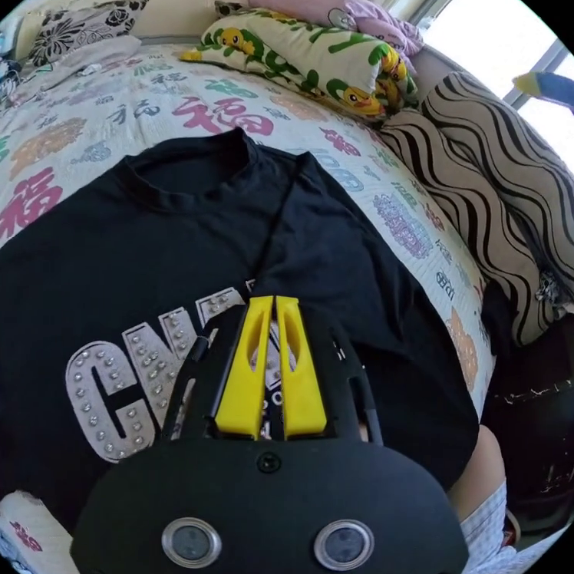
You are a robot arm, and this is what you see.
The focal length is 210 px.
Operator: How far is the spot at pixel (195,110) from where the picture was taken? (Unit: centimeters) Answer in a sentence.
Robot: The range from the camera to the spot at pixel (195,110) is 36.0 centimeters.
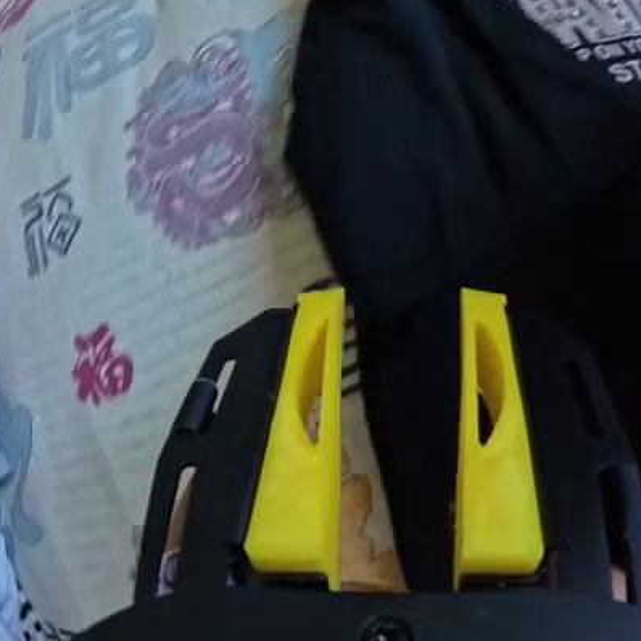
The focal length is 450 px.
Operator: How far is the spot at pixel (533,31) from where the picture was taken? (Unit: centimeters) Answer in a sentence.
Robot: The range from the camera to the spot at pixel (533,31) is 27.1 centimeters.
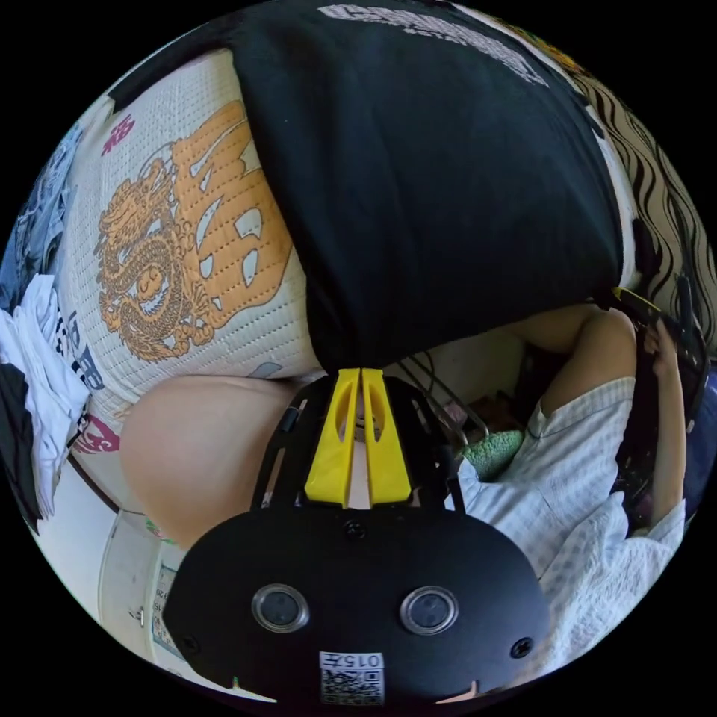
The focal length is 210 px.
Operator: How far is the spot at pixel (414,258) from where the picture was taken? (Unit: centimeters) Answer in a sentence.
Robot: The range from the camera to the spot at pixel (414,258) is 14.0 centimeters.
